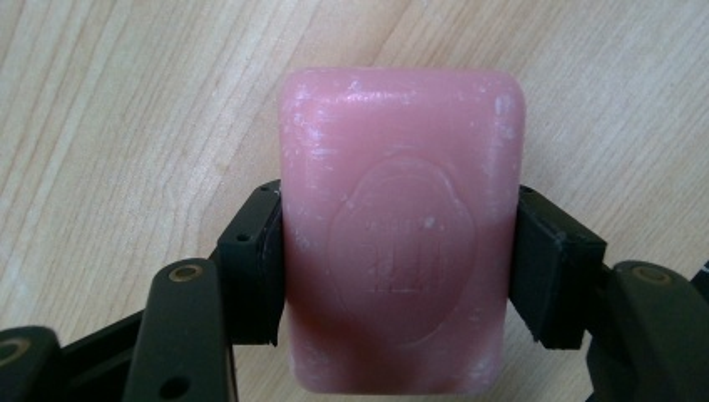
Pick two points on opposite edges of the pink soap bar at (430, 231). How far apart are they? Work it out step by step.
True size ≈ 4.5 cm
Opposite edges: (285, 231), (512, 231)
Size in pixels = 512 - 285 = 227 px
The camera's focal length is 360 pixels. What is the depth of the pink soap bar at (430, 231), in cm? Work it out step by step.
Distance from the camera = focal length × true size / size in pixels = 360 × 4.5 / 227 = 7.1 cm
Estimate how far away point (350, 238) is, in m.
0.069
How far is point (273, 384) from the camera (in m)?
0.120
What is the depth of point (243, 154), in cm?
10.3
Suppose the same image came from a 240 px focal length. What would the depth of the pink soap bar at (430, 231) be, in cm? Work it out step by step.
Distance from the camera = focal length × true size / size in pixels = 240 × 4.5 / 227 = 4.8 cm
